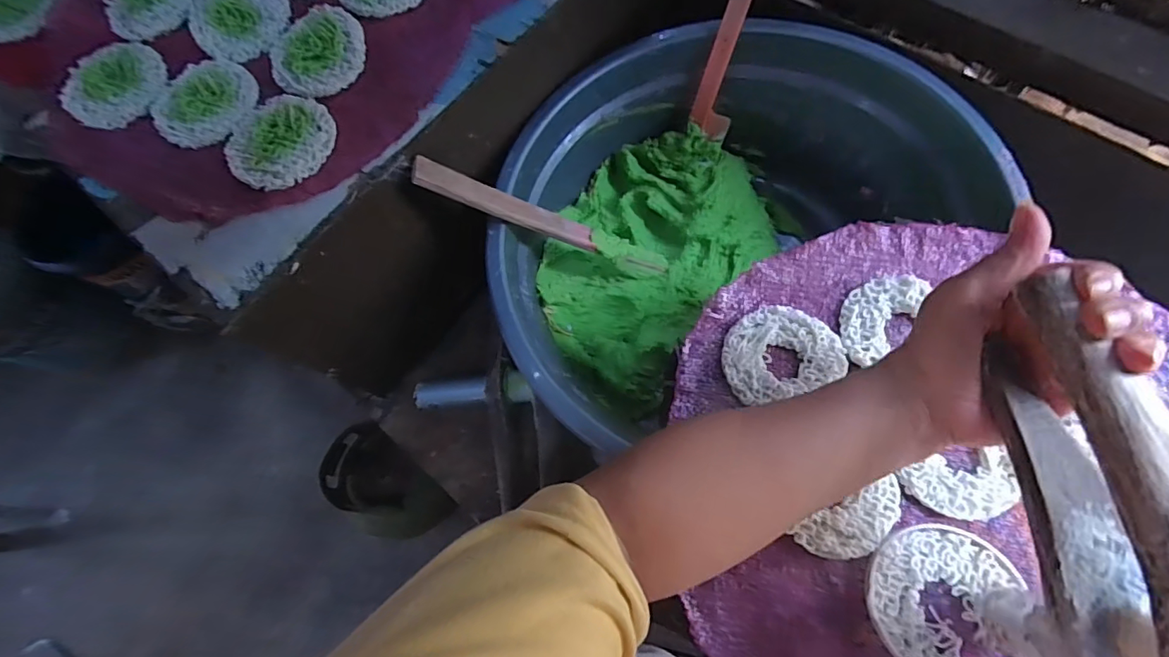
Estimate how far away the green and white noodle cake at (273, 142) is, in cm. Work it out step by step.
Opposite edges: (224, 145), (335, 144)
Actual size ≈ 8.2 cm
Size in the image = √((335 - 224)² + (145 - 144)²) = 111 px
Focal length ≈ 510 px
Distance = focal length · actual size / size in the image = 510 · 8.2 / 111 = 37.7 cm
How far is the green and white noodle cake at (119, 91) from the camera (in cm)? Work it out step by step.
Opposite edges: (61, 87), (165, 87)
Actual size ≈ 8.3 cm
Size in the image = 165 - 61 = 104 px
Distance = focal length · actual size / size in the image = 510 · 8.3 / 104 = 40.7 cm
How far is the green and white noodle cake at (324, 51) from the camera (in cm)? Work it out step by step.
Opposite edges: (270, 51), (366, 51)
Actual size ≈ 7.5 cm
Size in the image = 366 - 270 = 96 px
Distance = focal length · actual size / size in the image = 510 · 7.5 / 96 = 39.8 cm
